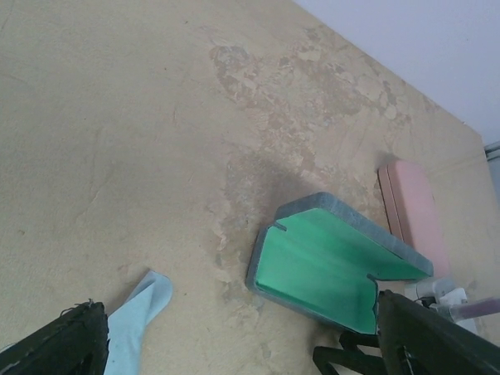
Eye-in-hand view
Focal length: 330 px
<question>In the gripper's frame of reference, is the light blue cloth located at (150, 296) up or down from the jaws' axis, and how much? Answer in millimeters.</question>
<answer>95 millimeters down.</answer>
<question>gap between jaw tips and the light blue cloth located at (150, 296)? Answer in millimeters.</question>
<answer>161 millimeters.</answer>
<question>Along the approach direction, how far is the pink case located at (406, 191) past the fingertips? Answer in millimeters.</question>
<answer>324 millimeters.</answer>
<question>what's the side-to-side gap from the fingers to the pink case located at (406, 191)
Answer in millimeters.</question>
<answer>224 millimeters to the right.</answer>
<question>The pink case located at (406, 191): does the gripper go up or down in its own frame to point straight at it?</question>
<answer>Down.</answer>
